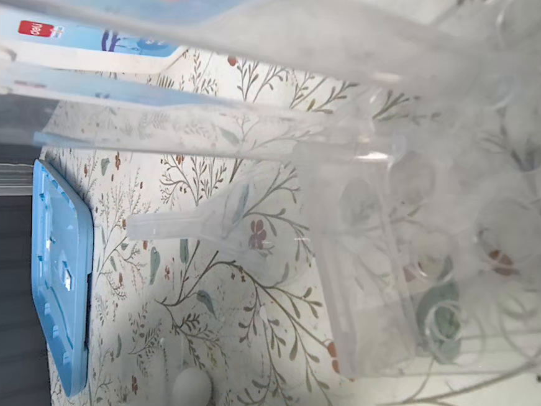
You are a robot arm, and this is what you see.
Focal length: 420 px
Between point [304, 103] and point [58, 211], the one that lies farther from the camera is point [58, 211].
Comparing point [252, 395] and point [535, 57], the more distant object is point [252, 395].
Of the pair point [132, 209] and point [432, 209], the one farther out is point [132, 209].
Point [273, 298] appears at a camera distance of 215 millimeters.
